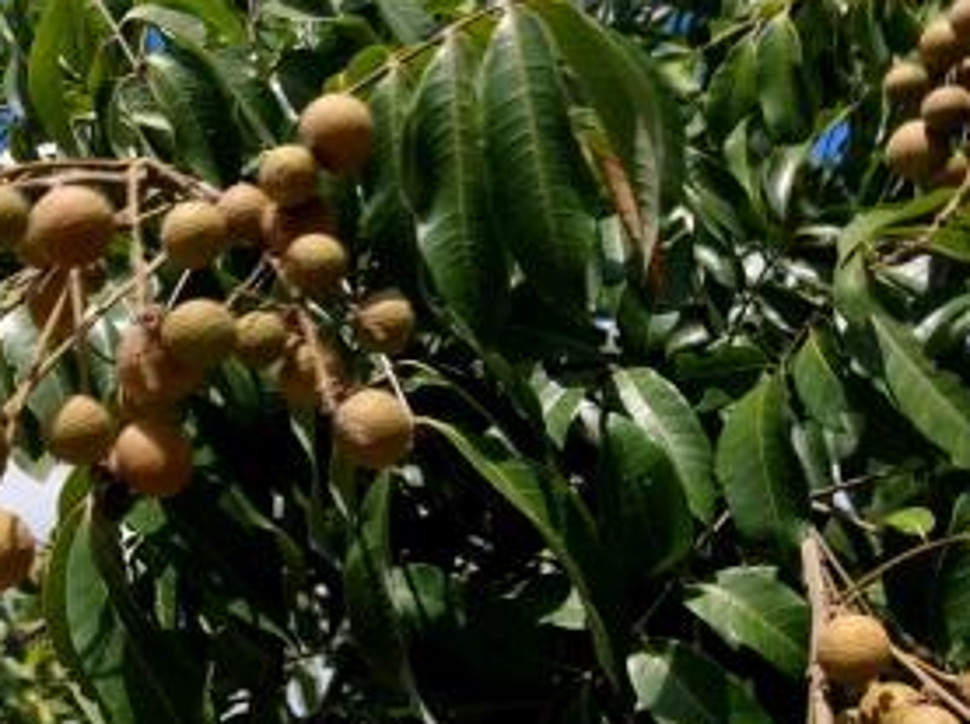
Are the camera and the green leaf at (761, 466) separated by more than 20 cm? Yes.
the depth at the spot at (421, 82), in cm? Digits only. 47.5
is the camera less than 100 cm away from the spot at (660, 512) Yes.
